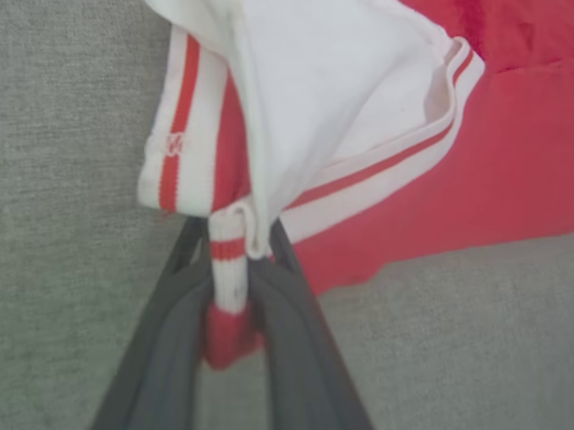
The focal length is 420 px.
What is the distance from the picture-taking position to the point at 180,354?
6.6 centimetres

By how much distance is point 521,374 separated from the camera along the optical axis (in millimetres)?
204

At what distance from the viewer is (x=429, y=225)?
184 millimetres

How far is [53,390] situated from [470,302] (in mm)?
168

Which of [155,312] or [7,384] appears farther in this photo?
[7,384]

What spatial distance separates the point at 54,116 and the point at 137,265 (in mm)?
60

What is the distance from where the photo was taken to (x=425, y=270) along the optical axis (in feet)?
0.61

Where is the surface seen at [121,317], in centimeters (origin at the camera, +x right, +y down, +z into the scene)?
(-5.4, 3.3, 13.5)

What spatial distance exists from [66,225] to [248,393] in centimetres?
8.6

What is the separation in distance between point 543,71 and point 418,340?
5.95 inches

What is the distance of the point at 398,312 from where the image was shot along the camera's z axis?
0.18m

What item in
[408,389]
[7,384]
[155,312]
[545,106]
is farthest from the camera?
[545,106]

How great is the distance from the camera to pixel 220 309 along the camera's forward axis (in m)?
0.08

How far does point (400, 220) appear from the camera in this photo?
0.576ft

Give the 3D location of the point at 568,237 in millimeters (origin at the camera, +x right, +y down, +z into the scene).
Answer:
(141, 11, 222)

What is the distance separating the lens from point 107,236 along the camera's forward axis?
0.14 meters

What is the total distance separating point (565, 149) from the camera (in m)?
0.22

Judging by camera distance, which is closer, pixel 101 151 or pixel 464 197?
pixel 101 151

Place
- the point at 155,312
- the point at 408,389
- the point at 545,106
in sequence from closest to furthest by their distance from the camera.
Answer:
1. the point at 155,312
2. the point at 408,389
3. the point at 545,106

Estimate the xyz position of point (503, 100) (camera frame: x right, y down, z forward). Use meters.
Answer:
(0.103, -0.056, 0.204)

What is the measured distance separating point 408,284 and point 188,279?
12.7 cm

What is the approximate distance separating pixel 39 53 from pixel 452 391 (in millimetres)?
213

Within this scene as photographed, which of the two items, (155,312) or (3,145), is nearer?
(155,312)
